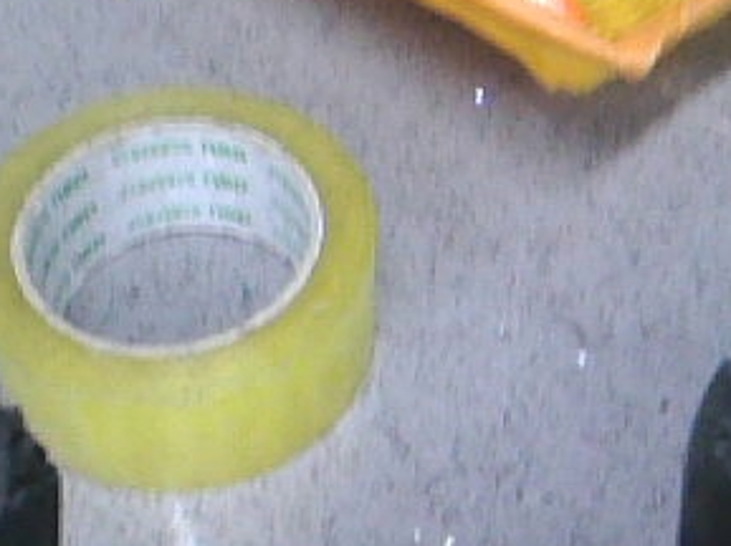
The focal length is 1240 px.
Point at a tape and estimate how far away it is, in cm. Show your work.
Location: (137, 170)
Edges: (169, 89), (169, 486)
Span in the image = 486 - 89 = 397 px
Physical span ≈ 11.6 cm
Depth = focal length · physical span / span in the image = 1240 · 11.6 / 397 = 36.2 cm
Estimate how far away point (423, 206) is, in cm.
40.1
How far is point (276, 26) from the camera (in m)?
0.45
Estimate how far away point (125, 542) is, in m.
0.33
